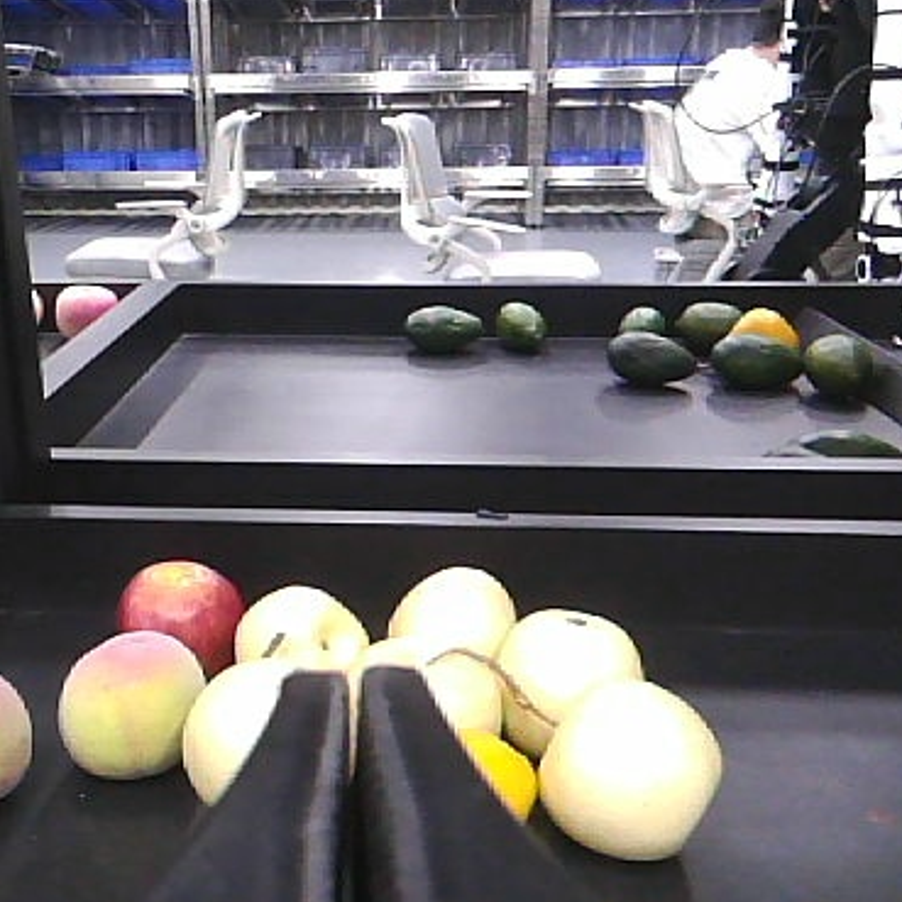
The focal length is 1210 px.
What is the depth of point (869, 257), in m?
2.177
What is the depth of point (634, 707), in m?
0.550
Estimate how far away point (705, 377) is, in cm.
134.9
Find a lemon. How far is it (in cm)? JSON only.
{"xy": [509, 763], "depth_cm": 55.1}
